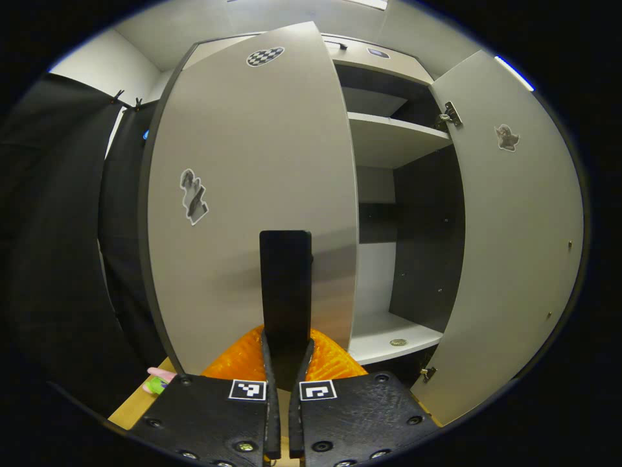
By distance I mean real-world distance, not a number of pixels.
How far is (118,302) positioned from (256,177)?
0.895m

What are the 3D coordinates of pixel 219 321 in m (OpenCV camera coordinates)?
(-0.100, 0.112, 0.196)

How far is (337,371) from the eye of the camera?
8.2cm

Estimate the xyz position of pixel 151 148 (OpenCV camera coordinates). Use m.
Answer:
(-0.199, -0.128, 0.186)

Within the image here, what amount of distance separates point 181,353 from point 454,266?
471 millimetres

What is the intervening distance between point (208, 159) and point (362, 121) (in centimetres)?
22.7

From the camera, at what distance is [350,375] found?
0.078m

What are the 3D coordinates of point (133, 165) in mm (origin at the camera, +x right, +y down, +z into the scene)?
(-709, -327, 566)

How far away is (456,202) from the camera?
0.310 m

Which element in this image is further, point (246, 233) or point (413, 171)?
point (413, 171)

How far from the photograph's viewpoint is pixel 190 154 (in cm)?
19.0

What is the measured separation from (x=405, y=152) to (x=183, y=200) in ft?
1.412

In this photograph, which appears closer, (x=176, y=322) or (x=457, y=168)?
(x=176, y=322)

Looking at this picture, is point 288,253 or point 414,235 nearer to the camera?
point 288,253

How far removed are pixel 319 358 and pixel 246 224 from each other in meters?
0.150

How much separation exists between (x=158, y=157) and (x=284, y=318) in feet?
0.811

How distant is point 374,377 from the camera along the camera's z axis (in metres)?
0.065

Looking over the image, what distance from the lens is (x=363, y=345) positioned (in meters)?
0.362

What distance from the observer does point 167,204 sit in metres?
0.191

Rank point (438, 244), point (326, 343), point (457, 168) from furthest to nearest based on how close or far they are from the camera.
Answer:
1. point (438, 244)
2. point (457, 168)
3. point (326, 343)

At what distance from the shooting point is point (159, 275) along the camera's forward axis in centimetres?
19.2

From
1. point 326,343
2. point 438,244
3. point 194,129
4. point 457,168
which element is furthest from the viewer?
point 438,244

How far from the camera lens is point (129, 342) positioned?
1.680ft
